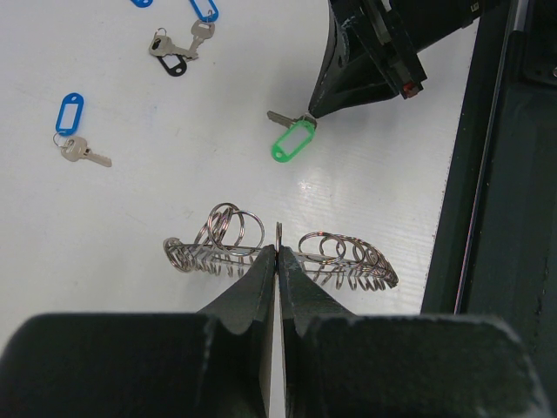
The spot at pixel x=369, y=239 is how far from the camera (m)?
About 0.315 metres
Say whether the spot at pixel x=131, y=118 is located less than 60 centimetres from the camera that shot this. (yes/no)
Yes
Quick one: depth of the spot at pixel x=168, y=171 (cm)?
About 33.0 centimetres
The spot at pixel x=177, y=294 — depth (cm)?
About 30.4 centimetres
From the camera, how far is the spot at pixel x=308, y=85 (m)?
About 0.350 metres
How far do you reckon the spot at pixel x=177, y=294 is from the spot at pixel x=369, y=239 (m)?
About 0.180 metres
